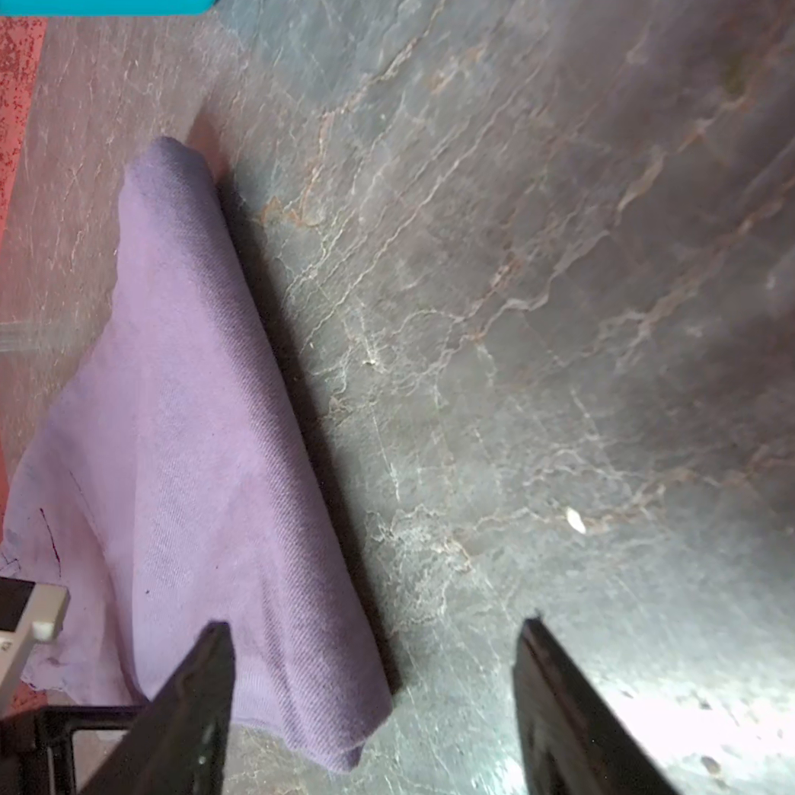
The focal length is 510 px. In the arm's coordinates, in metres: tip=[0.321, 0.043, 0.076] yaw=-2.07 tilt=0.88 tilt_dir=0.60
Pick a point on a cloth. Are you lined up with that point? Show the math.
Cloth: at (164, 513)
Where the gripper would land, going straight down: (550, 549)
Gap right in the image ≈ -0.200 m
Gap up in the image ≈ -0.041 m (measured parallel to the ground, though from here the point appears above the landing spot)
Image right, in the arm's axes = (cos(yaw), sin(yaw)) = (cos(-2.07), sin(-2.07)) = (-0.479, -0.878)
Image up, in the arm's axes = (-sin(yaw), cos(yaw)) = (0.878, -0.479)
Move = gap right × image right + gap up × image up = -0.200 × (-0.479, -0.878) + (-0.041) × (0.878, -0.479) = (0.060, 0.195) m
New position = tip + move = (0.321, 0.043) + (0.060, 0.195) = (0.381, 0.238) m
Distance to move = √(0.060² + 0.195²) = 0.204 m
Lined up (within 0.02 m)? 0.204 ≥ 0.02, so no
